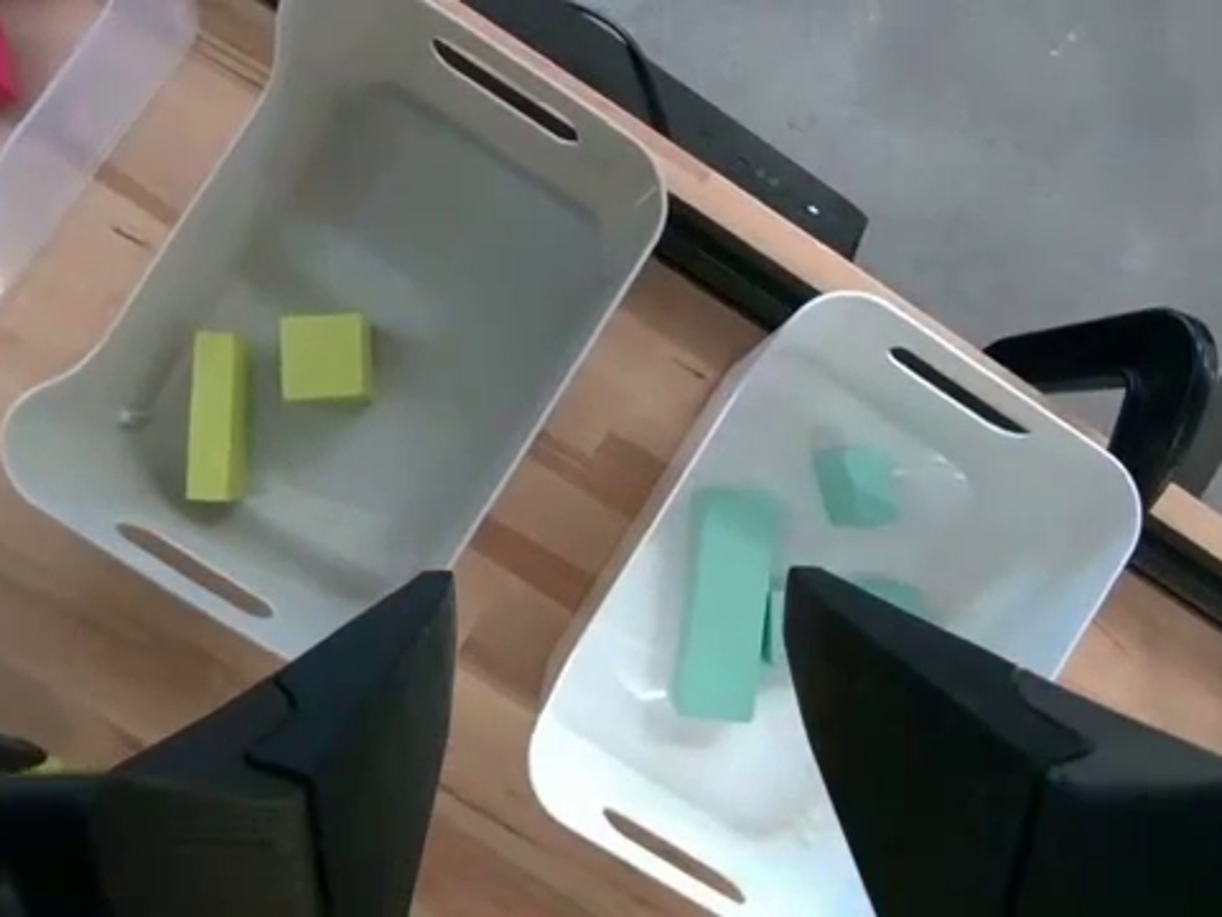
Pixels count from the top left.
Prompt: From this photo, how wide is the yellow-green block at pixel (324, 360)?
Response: 3.3 cm

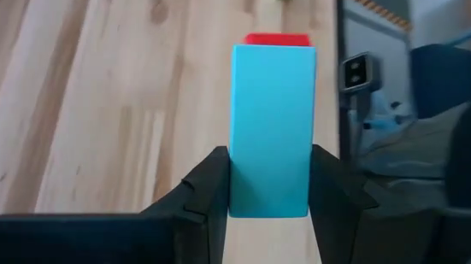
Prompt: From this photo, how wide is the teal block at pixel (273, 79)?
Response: 2.9 cm

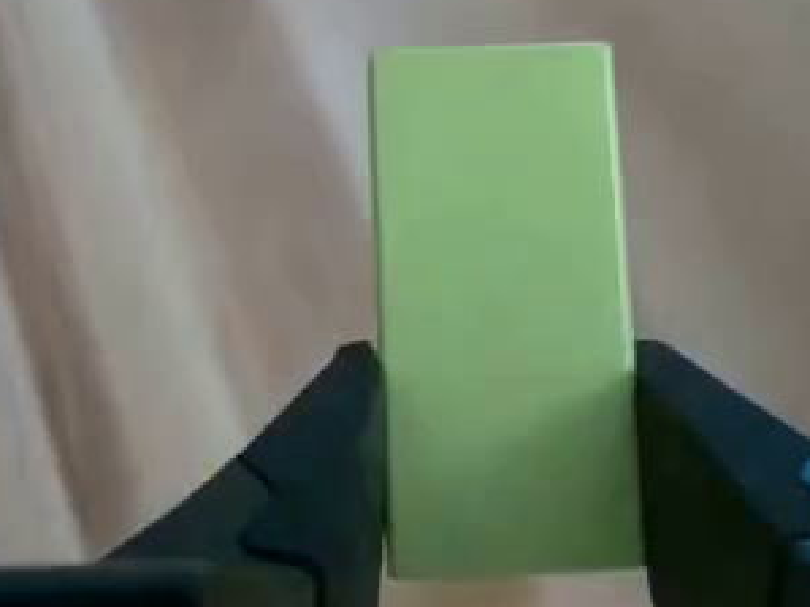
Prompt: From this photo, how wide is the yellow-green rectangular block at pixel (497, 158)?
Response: 2.9 cm

